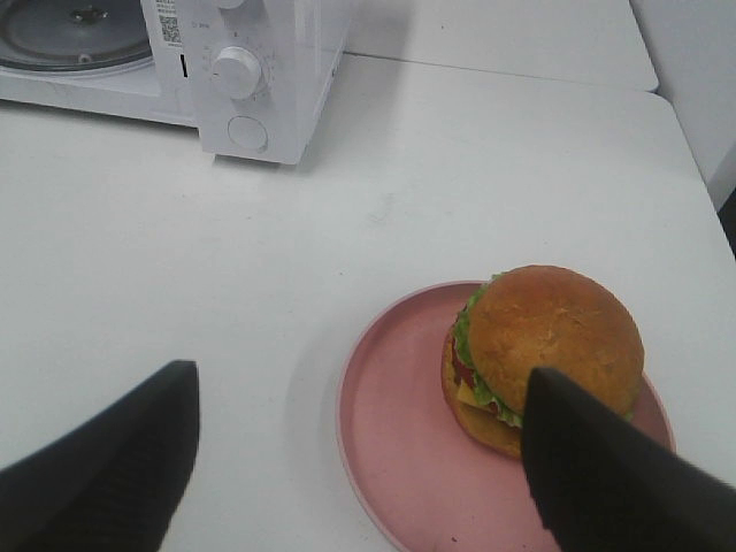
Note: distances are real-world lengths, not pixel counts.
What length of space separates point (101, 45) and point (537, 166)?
0.440 m

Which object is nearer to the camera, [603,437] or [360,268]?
[603,437]

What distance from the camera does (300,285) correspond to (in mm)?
449

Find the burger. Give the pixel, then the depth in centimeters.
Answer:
(541, 357), 28.9 centimeters

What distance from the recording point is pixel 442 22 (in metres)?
0.756

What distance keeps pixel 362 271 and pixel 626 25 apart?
55.9cm

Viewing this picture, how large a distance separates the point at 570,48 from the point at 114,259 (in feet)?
1.923

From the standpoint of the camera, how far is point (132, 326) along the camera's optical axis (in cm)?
41.8

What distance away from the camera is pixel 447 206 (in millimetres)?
519

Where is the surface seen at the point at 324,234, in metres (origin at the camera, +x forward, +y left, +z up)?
(0.489, 0.037, 0.018)

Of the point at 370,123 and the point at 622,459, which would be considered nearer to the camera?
the point at 622,459

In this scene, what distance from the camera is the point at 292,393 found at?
0.386 metres

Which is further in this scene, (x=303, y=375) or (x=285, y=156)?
(x=285, y=156)

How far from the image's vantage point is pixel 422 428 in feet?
1.196

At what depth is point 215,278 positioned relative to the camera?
45.0 cm

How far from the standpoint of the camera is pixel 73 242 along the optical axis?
47.1cm

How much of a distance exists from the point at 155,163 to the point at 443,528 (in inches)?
15.79

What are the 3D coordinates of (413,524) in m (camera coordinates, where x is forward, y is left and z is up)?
(0.326, -0.025, -0.152)

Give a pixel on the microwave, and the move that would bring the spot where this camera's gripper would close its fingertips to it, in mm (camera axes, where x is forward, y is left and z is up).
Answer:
(246,69), offset (326, 94, 175)
